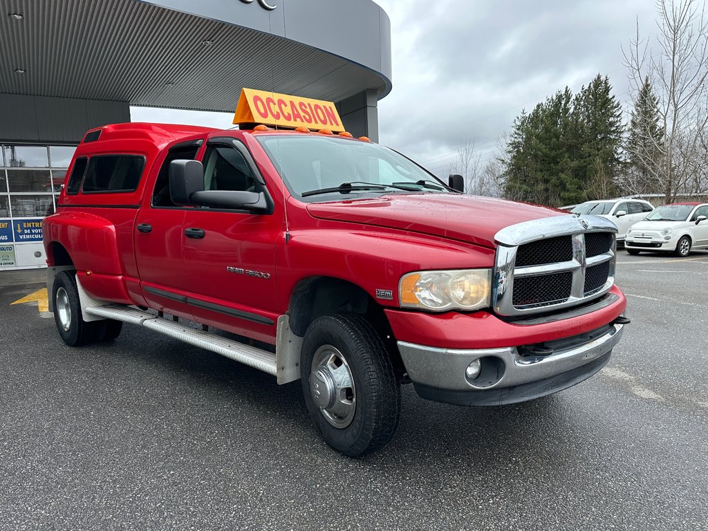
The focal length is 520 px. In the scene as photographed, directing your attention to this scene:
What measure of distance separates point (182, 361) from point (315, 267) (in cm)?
249

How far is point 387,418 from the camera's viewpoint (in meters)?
2.69

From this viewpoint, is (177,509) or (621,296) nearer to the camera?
(177,509)

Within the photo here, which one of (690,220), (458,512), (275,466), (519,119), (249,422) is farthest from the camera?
(519,119)

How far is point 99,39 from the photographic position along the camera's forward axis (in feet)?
33.8

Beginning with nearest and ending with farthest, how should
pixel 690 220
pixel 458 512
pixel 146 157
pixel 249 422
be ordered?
pixel 458 512 → pixel 249 422 → pixel 146 157 → pixel 690 220

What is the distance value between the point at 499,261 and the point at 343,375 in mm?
1067

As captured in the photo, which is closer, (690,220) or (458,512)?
(458,512)

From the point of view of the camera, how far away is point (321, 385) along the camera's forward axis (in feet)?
9.63

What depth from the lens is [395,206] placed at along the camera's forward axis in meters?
2.94

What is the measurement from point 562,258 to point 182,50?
10.8 metres

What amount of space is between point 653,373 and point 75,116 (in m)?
16.2

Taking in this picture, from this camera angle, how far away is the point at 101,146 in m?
5.26

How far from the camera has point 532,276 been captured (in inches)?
101

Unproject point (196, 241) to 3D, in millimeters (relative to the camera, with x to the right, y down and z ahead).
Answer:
(-1143, -173, 3762)

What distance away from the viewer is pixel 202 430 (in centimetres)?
330

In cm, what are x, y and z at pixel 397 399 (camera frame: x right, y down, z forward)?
(23, 70, 271)

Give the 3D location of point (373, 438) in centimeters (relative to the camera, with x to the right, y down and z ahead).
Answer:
(10, 90, 270)

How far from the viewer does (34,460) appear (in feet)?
9.64

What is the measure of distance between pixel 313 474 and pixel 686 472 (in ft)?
6.50

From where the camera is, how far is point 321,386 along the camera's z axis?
2.94m

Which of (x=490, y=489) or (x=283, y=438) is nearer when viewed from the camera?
(x=490, y=489)

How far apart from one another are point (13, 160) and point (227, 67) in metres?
7.37
